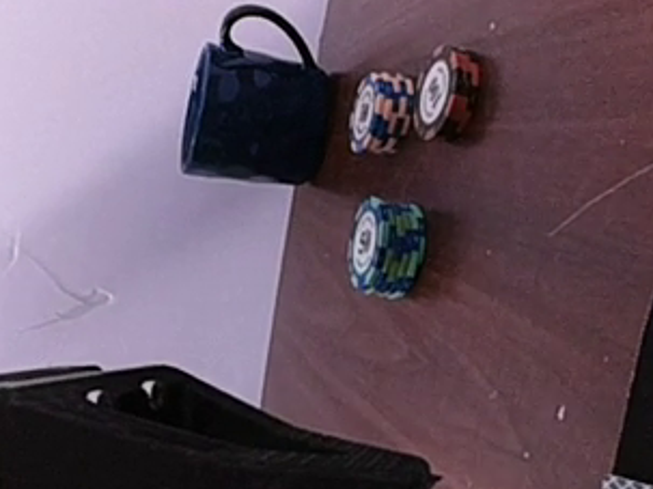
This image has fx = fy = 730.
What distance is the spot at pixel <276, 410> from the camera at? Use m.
About 0.509 m.
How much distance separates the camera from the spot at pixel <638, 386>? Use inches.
Maybe 6.4 in.
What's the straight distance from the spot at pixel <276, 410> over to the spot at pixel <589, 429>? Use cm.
Roughly 34.9 cm in a straight line.
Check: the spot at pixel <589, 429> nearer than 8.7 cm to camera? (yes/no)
no
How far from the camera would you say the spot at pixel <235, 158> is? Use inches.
It's about 18.3 in away.
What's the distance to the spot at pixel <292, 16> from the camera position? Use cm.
It's about 57.5 cm away.
